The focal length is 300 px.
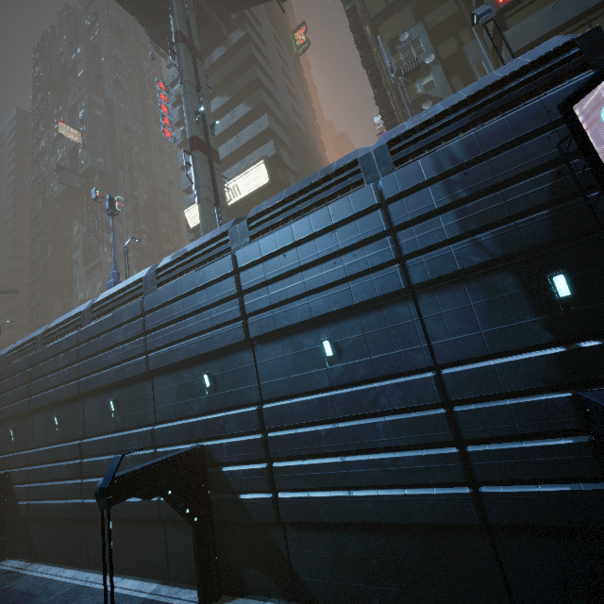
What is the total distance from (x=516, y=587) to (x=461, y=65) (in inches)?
1082

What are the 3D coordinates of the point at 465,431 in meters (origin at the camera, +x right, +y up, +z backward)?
(4.07, -3.23, -7.51)

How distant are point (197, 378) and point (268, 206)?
25.2 ft

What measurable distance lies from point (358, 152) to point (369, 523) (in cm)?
1175

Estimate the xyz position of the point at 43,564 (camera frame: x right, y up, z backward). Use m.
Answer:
(-13.93, -14.18, -16.30)

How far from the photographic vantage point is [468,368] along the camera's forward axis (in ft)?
25.1

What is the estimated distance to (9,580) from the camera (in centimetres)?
1527

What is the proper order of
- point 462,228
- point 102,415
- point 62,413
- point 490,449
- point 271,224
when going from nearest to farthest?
1. point 490,449
2. point 462,228
3. point 271,224
4. point 102,415
5. point 62,413

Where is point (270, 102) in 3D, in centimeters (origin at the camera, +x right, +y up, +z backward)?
(-312, 1969, -2980)

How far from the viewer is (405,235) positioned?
882cm

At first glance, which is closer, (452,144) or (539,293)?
(539,293)

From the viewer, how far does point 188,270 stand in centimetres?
1420

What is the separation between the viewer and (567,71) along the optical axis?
7738 mm

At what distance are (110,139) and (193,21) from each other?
32.6 meters

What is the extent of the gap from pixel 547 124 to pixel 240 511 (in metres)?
14.6

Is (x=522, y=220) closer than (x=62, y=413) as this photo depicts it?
Yes

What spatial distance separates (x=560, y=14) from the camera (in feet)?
51.9

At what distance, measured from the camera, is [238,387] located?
37.5ft

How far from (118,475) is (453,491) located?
9265 mm

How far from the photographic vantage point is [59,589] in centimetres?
1333

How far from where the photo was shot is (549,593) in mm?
6578

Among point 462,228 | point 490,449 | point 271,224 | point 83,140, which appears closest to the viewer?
point 490,449

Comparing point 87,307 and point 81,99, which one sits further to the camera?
point 81,99
